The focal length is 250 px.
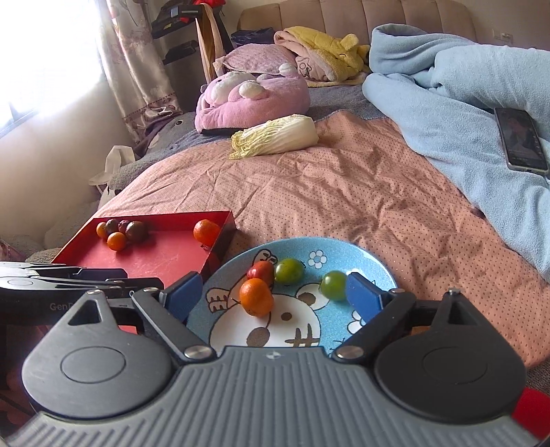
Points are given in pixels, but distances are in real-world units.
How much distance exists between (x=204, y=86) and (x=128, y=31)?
1055 millimetres

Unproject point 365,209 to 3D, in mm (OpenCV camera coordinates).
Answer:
(131, -9, 355)

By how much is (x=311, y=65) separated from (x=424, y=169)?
3.165 ft

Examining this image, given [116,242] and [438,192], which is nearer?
[438,192]

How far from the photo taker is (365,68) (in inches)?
42.57

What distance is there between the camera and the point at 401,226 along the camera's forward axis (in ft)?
0.995

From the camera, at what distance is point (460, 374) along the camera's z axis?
3.9cm

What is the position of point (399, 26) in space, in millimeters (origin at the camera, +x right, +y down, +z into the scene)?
(436, -662, 634)

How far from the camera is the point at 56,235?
2.933ft

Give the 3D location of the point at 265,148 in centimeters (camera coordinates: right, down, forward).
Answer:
(-2.1, -14.8, 55.4)

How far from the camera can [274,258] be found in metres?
0.309

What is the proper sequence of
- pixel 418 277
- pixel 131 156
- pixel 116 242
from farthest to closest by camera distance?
pixel 131 156 → pixel 116 242 → pixel 418 277

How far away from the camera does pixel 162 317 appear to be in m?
0.070

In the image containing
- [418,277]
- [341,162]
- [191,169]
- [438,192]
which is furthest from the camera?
[191,169]

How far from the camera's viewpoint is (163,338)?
6.1cm

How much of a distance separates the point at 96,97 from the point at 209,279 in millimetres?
1670

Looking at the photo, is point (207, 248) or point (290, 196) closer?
point (207, 248)

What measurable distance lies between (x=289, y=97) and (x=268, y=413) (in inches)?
27.54

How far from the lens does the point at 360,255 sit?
10.36 inches

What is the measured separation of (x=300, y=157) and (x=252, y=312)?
13.95 inches

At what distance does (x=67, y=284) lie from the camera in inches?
4.40

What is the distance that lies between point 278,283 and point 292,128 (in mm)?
351

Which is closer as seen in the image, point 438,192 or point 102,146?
point 438,192
